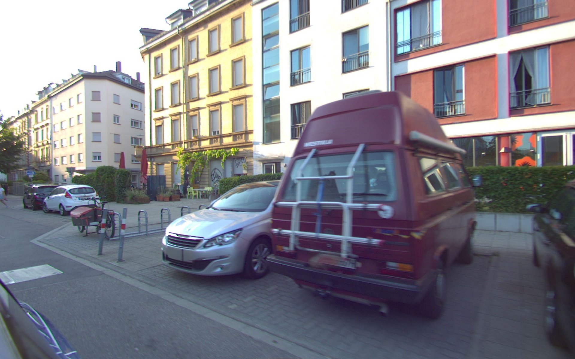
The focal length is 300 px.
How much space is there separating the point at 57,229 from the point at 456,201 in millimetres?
11832

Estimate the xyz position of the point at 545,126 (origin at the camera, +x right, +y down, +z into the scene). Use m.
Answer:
(10.79, -2.07, 12.28)

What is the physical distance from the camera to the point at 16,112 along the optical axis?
67.3 meters

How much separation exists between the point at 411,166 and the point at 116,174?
22072 mm

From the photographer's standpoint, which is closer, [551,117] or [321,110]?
[321,110]

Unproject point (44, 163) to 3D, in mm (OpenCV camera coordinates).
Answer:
(-43368, -2699, 54315)

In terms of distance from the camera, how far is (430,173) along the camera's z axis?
375cm

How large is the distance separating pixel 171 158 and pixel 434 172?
28434mm

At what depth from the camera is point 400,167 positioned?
111 inches

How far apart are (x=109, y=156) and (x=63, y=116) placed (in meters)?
13.0

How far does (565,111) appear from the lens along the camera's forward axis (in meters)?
11.9

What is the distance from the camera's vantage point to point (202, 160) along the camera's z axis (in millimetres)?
25893

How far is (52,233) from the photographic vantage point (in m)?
8.90

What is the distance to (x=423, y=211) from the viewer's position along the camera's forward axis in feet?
8.58

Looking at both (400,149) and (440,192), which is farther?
(440,192)

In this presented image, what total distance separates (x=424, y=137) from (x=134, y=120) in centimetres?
5249

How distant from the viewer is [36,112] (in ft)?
188

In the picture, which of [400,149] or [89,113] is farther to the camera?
[89,113]

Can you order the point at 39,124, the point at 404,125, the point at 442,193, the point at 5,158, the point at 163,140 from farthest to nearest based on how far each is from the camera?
the point at 39,124
the point at 5,158
the point at 163,140
the point at 442,193
the point at 404,125

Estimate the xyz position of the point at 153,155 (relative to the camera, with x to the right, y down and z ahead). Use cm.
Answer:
(-1339, -231, 3090)

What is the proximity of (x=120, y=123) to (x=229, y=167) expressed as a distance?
30005 millimetres

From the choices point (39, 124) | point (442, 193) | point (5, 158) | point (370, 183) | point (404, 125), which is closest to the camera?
point (370, 183)

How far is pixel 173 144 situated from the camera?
28.9 meters
